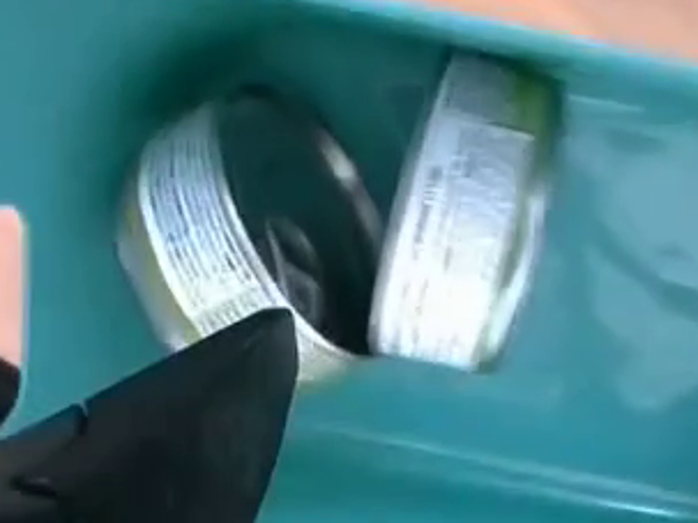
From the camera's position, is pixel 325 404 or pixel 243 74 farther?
pixel 325 404

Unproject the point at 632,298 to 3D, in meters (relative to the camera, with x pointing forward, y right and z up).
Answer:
(0.247, 0.097, -0.013)

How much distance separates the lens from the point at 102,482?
6.9cm

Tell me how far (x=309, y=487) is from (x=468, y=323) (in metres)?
0.116

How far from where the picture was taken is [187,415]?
3.23 inches

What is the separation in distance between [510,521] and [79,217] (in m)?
0.173

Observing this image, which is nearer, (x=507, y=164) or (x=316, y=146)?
(x=507, y=164)

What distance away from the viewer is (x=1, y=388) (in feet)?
1.047

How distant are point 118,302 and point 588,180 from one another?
0.148 metres

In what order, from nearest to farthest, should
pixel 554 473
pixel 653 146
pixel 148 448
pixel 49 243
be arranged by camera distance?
1. pixel 148 448
2. pixel 49 243
3. pixel 653 146
4. pixel 554 473

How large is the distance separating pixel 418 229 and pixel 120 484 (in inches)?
4.60

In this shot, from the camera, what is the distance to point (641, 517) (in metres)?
0.270

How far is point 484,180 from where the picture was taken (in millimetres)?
178

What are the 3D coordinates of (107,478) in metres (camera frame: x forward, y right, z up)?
(0.070, -0.020, -0.018)

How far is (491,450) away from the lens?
27.7cm

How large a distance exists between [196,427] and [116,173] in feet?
0.506

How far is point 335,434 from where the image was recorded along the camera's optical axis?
0.286m

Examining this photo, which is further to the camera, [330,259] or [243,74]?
[243,74]

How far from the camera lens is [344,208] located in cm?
23.2

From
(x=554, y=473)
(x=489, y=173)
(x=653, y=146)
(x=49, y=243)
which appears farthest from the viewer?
(x=554, y=473)

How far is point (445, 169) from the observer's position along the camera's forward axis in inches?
7.04

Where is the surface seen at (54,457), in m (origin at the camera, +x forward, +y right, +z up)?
(0.072, -0.025, -0.017)

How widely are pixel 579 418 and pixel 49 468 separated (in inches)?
8.96
